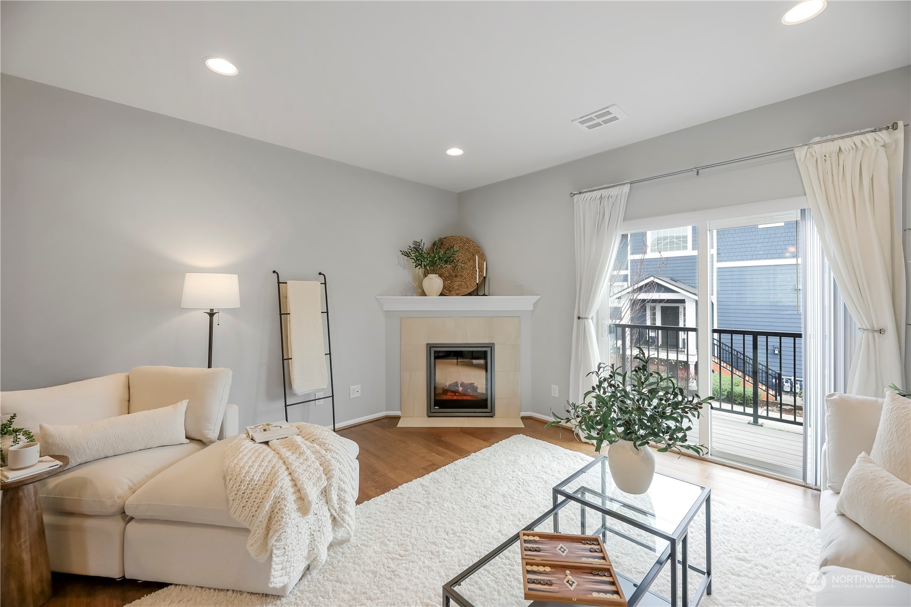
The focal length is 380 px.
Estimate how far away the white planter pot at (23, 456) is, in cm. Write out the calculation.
Endpoints: (7, 456), (40, 456)
Physical size ≈ 13.1 cm
Size in pixels = 40 - 7 = 33 px
Depth = focal length * physical size / size in pixels = 380 * 13.1 / 33 = 150.8 cm
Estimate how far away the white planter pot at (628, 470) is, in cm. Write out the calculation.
Endpoints: (631, 442), (631, 494)
Physical size ≈ 22.0 cm
Size in pixels = 494 - 442 = 52 px
Depth = focal length * physical size / size in pixels = 380 * 22.0 / 52 = 160.8 cm
